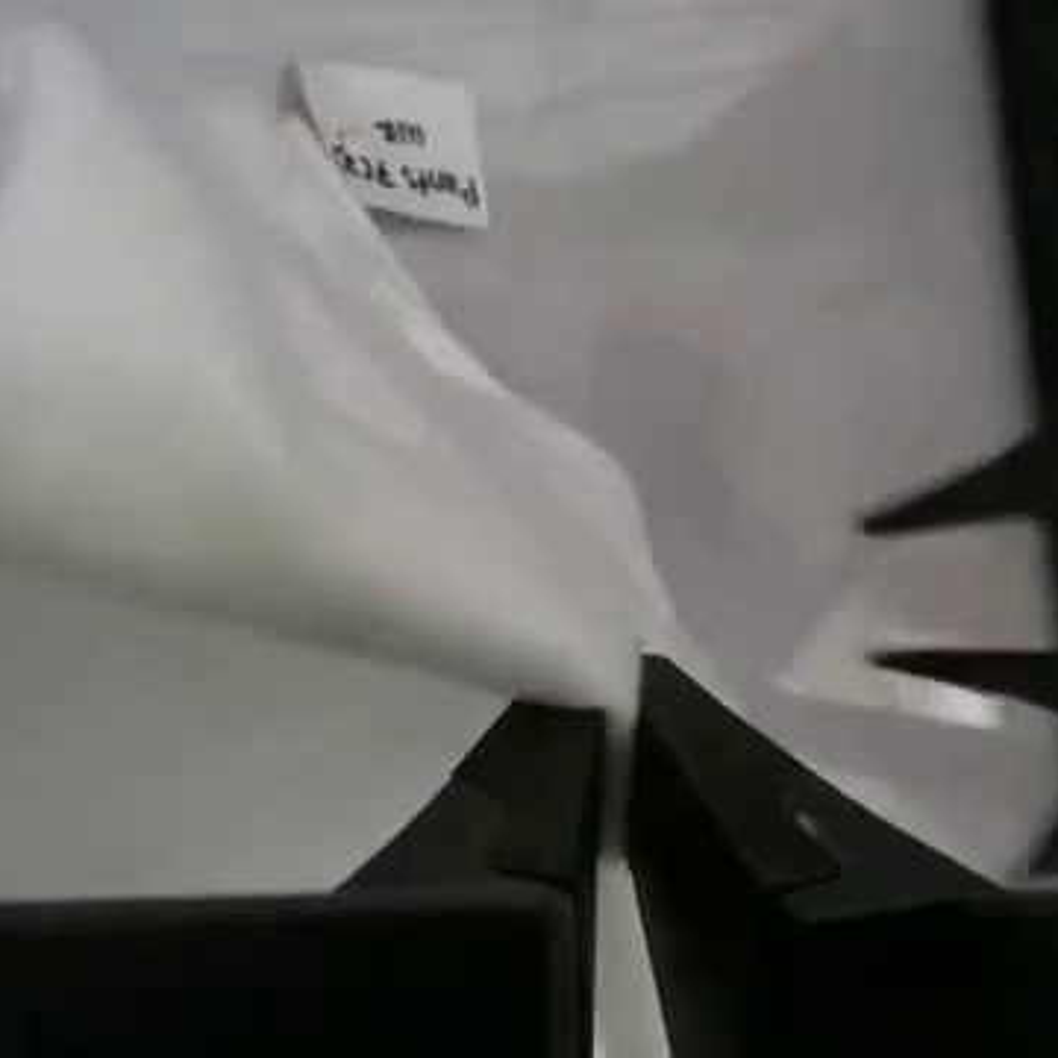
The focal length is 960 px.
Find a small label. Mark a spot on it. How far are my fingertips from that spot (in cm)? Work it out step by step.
Where the fingertips would meet: at (607, 704), depth ≈ 11.0 cm
Small label: at (389, 145), depth ≈ 21.9 cm
Ahead = object depth − fingertip depth = 21.9 − 11.0 = 10.9 cm
Right of the fingertips ≈ -4.0 cm
Down from the fingertips ≈ -11.0 cm
Distance = √(ahead² + right² + down²) = √(10.9² + (-4.0)² + (-11.0)²) = 16.0 cm
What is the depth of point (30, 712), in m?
0.18
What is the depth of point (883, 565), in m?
0.39
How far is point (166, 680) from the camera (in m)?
0.19
